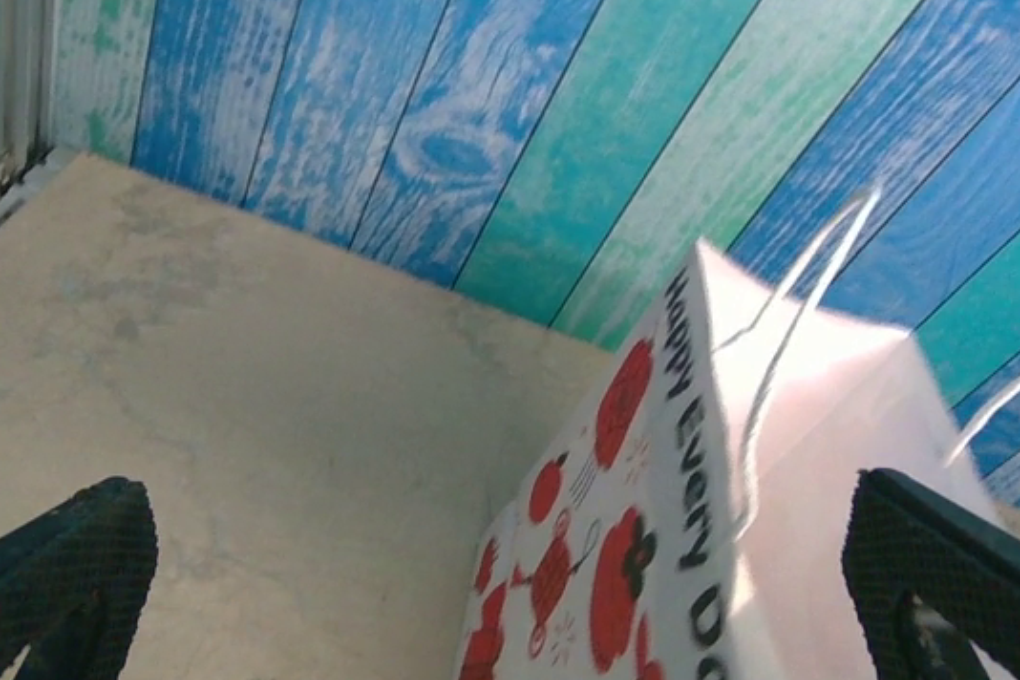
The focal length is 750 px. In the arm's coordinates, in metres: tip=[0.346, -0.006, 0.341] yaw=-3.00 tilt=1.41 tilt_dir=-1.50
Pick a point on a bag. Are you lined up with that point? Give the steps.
Bag: pixel (650, 579)
Where the gripper would land, going straight down: below the picture
Offset right in the picture ≈ 0.106 m
Offset up in the picture ≈ 0.075 m
Picture right, in the arm's axes = (cos(yaw), sin(yaw)) = (cos(-3.00), sin(-3.00)) = (-0.990, -0.141)
Picture up, in the arm's axes = (-sin(yaw), cos(yaw)) = (0.141, -0.990)
Move = offset right × picture right + offset up × picture up = 0.106 × (-0.990, -0.141) + 0.075 × (0.141, -0.990) = (-0.094, -0.089) m
Goal = tip + move = (0.346, -0.006) + (-0.094, -0.089) = (0.252, -0.095) m
Distance to move = √((-0.094)² + (-0.089)²) = 0.129 m
Lined up (within 0.02 m)? 0.129 ≥ 0.02, so no
